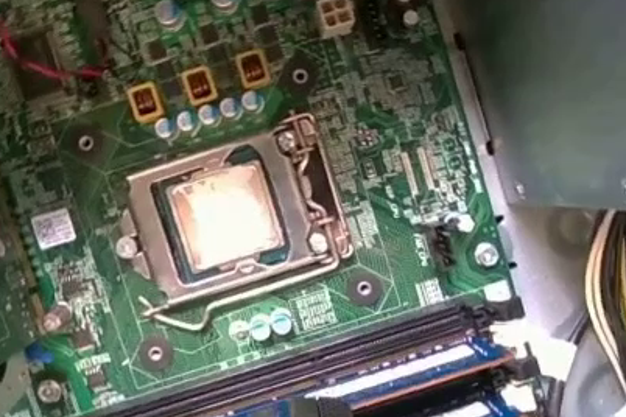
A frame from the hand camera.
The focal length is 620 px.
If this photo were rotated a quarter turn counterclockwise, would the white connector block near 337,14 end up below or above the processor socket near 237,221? above
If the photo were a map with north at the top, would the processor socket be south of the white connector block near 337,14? yes
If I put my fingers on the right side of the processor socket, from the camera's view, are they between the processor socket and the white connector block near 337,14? yes
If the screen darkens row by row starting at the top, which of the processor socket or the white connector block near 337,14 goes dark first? the white connector block
